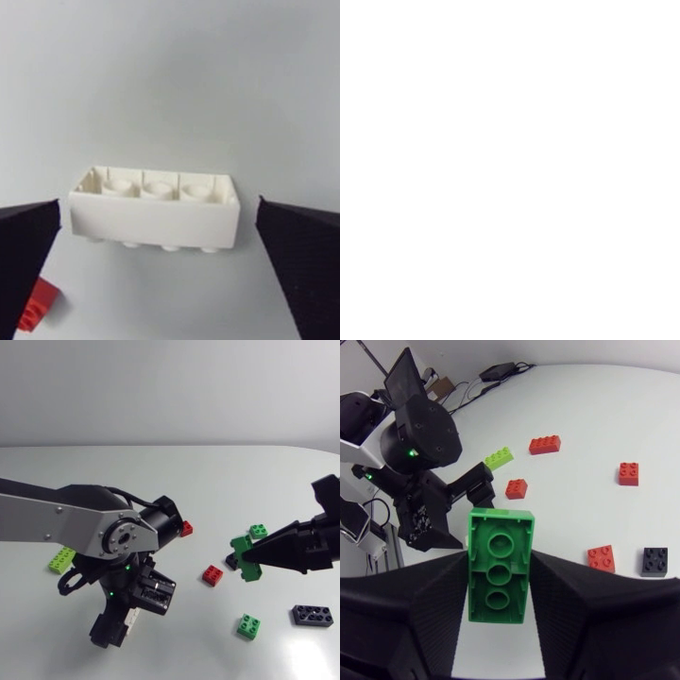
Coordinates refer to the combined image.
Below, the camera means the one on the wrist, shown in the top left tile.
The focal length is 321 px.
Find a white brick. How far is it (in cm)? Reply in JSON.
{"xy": [152, 206], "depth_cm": 10.2}
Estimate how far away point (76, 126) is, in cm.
14.1
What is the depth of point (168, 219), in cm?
10.3
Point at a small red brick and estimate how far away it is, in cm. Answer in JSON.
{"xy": [41, 302], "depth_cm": 14.7}
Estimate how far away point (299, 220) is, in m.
0.080
